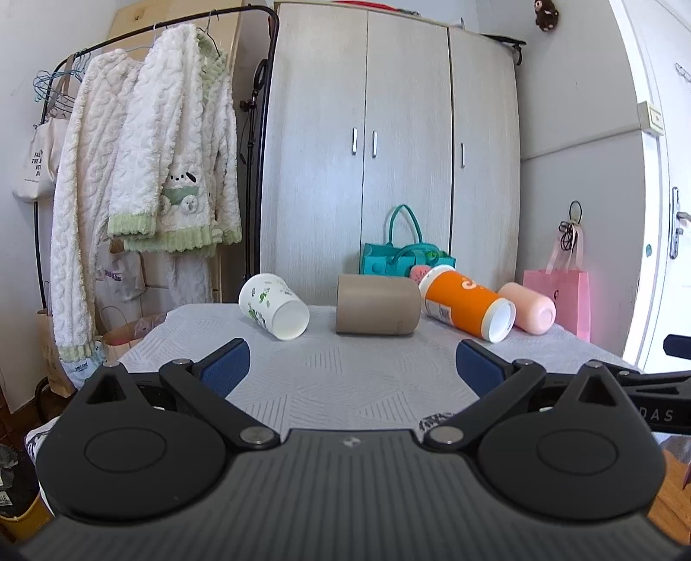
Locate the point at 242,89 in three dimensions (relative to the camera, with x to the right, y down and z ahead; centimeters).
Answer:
(-45.6, -76.1, 117.7)

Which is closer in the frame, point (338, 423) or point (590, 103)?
point (338, 423)

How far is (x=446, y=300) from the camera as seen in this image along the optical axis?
0.437m

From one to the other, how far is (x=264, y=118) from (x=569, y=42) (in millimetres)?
1194

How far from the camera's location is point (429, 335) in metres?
0.413

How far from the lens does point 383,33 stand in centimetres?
101.1

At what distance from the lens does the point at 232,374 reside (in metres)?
0.117

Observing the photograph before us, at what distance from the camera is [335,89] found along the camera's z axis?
3.365 feet

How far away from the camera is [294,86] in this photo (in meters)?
0.996

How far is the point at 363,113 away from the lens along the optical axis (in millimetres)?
1059

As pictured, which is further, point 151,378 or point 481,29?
point 481,29

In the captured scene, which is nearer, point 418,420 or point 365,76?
point 418,420

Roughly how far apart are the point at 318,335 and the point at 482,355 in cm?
29.8

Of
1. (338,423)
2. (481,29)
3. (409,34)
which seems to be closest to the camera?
(338,423)

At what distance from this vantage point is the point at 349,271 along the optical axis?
1.135 m

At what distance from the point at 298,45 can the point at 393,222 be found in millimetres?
751

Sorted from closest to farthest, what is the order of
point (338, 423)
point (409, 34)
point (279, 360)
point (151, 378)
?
point (151, 378) < point (338, 423) < point (279, 360) < point (409, 34)

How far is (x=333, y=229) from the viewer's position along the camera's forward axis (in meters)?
1.104

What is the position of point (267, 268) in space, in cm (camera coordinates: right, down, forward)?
(-28.0, 0.4, 108.2)

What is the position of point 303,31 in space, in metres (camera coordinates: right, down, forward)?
(-0.171, -0.875, 0.955)

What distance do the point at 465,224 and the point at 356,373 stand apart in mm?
1031

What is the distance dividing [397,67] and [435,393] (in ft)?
3.866

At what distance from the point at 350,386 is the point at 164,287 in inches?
45.12
